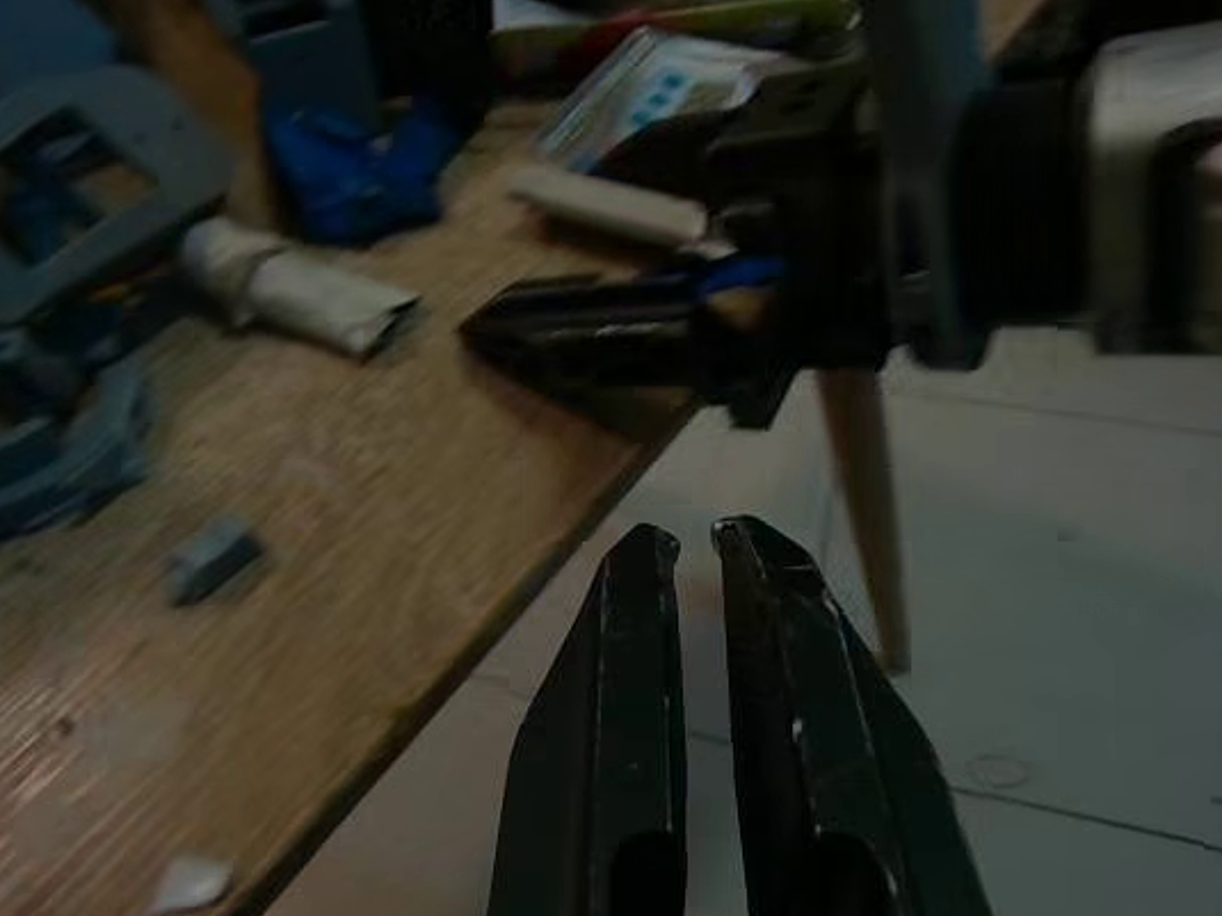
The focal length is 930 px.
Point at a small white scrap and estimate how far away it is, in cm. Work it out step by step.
Pixel: (195, 882)
Endpoints: (158, 889), (232, 874)
Apparent size = sqrt((232 - 158)^2 + (889 - 874)^2) = 76 px
True size ≈ 1.2 cm
Distance = focal length * true size / apparent size = 930 * 1.2 / 76 = 14.7 cm
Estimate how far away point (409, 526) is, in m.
0.20
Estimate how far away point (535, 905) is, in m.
0.06
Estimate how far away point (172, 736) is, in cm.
17.0
